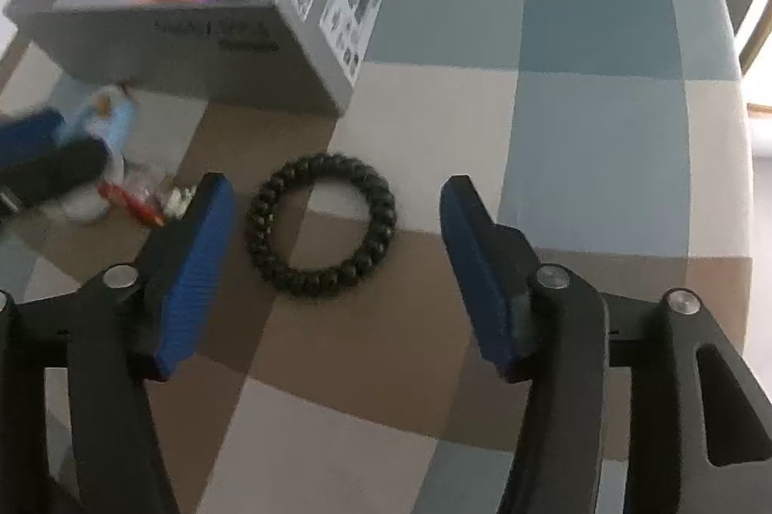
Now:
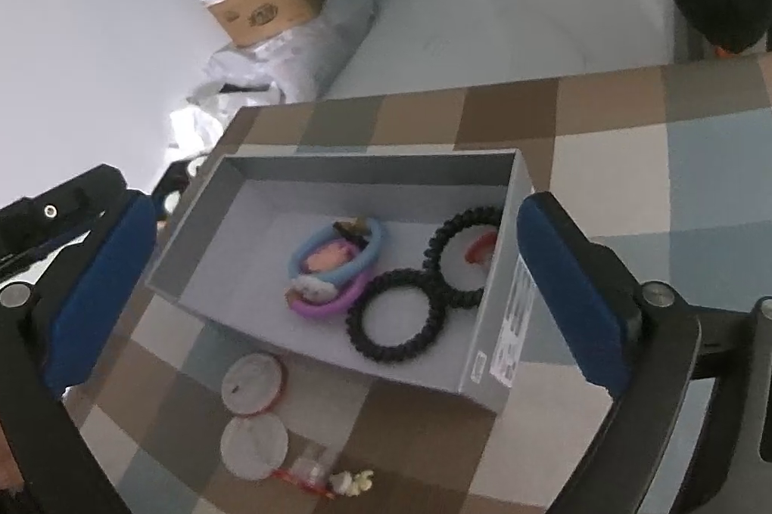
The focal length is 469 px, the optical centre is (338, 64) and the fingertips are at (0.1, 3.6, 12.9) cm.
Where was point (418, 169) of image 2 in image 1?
out of view
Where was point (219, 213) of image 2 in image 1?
out of view
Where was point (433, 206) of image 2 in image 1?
out of view
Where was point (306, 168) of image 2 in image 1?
out of view
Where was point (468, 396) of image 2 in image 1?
[292, 31]
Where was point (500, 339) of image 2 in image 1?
out of view
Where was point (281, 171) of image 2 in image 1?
out of view
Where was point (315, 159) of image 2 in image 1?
out of view
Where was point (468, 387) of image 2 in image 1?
[290, 12]
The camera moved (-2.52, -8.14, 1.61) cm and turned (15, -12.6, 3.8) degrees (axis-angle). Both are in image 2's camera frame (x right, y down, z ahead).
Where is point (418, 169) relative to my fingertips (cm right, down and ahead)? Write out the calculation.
In image 1: out of view, so can't triangulate
Depth ≈ 20.7 cm
Right of the camera ≈ 3.6 cm
Down from the camera ≈ 4.8 cm
From the fingertips = (right, down, depth) − fingertips = (3.6, 4.8, 20.7) − (0.1, 3.6, 12.9) = (3.5, 1.2, 7.8) cm
Between the fingers? no
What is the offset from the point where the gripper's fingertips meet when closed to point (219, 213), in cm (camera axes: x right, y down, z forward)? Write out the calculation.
In image 1: out of view, so can't triangulate
Depth ≈ 26.9 cm
Right of the camera ≈ -7.3 cm
Down from the camera ≈ 9.1 cm
From the fingertips = (right, down, depth) − fingertips = (-7.3, 9.1, 26.9) − (0.1, 3.6, 12.9) = (-7.4, 5.5, 14.0) cm
Between the fingers? no
